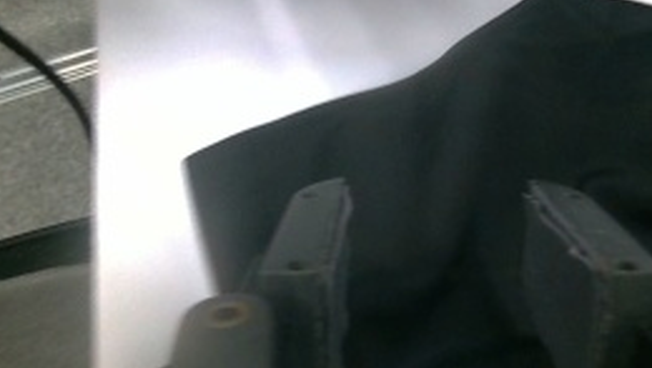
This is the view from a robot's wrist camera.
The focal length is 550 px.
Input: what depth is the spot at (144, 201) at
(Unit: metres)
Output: It's about 0.160 metres away.
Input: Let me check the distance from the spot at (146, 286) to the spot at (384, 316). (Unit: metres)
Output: Around 0.066 metres, point to point.
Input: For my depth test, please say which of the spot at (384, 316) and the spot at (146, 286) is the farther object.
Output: I'd go with the spot at (146, 286).
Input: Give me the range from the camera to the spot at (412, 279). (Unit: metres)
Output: Estimated at 0.118 metres.
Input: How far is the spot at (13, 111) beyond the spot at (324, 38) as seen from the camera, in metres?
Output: About 1.023 metres.
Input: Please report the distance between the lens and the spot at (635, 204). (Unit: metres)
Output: The depth is 0.121 metres.
